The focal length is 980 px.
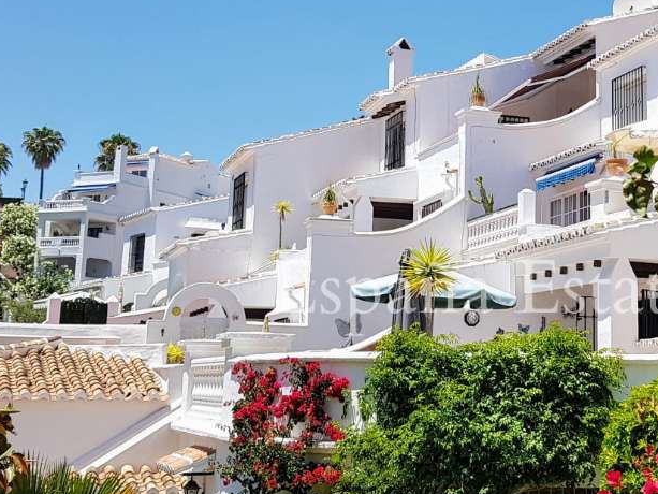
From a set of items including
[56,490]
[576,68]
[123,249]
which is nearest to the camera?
[56,490]

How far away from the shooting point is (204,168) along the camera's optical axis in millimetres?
72721

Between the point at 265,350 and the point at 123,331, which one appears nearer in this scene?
the point at 265,350

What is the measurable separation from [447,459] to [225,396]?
587 centimetres

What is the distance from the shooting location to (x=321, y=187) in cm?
4332

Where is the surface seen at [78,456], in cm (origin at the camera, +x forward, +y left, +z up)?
(2230, 532, -458)

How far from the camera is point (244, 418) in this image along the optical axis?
15878mm

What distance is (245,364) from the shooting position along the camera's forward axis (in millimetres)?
16592

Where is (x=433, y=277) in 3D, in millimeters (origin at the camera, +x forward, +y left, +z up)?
(23459, -2508, -736)

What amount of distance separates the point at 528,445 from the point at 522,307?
12081 mm

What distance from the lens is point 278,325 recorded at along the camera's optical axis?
1112 inches

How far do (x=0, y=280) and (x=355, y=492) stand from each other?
227 ft

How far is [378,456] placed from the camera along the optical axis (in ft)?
45.3

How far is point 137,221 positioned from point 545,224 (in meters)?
38.5

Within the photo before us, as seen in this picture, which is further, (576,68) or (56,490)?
(576,68)

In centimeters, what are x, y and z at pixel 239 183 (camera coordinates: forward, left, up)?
(4527, 384, 282)

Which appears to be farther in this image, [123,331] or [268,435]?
[123,331]

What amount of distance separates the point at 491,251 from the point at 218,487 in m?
13.1

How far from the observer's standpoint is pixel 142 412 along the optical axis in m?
22.9

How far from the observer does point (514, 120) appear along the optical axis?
3911 centimetres

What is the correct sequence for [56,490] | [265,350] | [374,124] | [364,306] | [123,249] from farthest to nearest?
[123,249]
[374,124]
[364,306]
[265,350]
[56,490]

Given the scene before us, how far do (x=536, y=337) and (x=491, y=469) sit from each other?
2134 millimetres

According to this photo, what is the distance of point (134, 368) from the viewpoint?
983 inches
